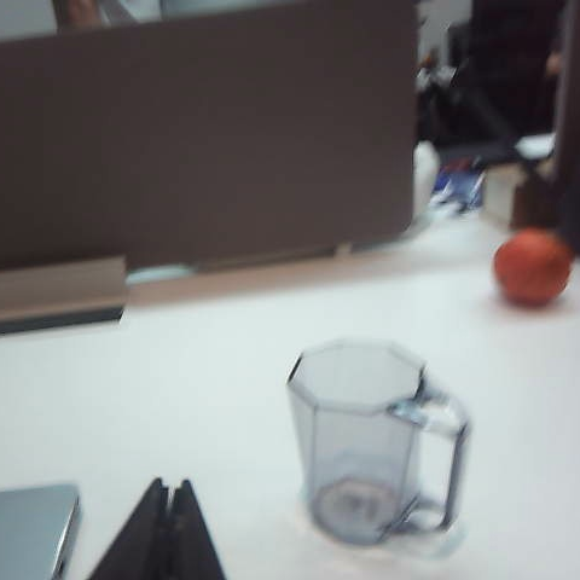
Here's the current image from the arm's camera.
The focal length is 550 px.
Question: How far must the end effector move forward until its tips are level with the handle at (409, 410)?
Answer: 6.3 inches

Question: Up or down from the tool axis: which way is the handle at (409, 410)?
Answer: down

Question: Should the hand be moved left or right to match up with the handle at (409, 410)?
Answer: right

